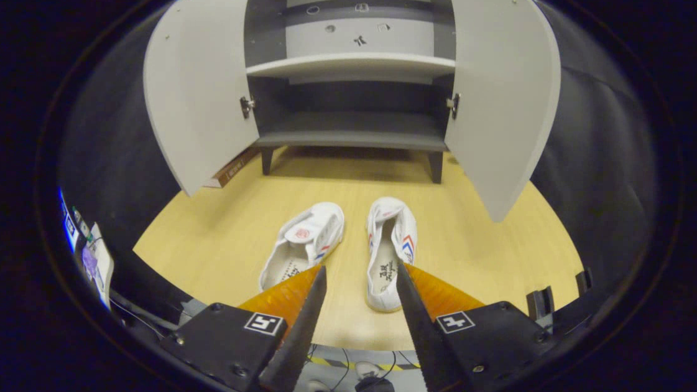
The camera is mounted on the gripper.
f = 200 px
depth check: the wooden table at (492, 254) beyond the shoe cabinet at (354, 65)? Nope
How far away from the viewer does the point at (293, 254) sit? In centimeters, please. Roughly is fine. 30 cm
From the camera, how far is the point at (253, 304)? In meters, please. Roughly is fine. 0.09 m
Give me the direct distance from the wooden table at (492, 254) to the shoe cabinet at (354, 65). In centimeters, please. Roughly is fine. 52 cm
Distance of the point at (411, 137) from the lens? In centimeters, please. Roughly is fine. 41 cm
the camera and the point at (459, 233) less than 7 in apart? Nope
